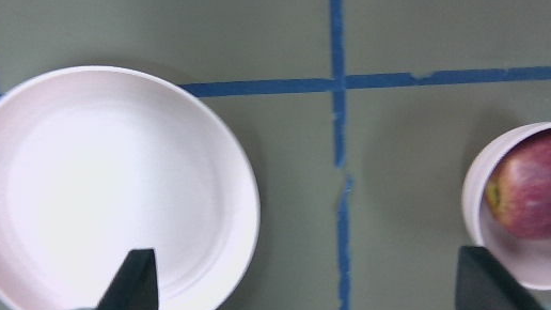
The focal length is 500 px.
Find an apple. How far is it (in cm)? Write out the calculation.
Position in the image: (544, 190)
Edge pixels: (542, 132), (542, 238)
Size in the image = 238 - 132 = 106 px
Actual size ≈ 7.0 cm
Distance = focal length · actual size / size in the image = 500 · 7.0 / 106 = 33.0 cm
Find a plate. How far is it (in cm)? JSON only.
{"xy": [93, 164], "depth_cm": 34.9}
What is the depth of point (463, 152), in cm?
37.7
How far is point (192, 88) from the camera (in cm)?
34.9
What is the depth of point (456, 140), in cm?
37.5
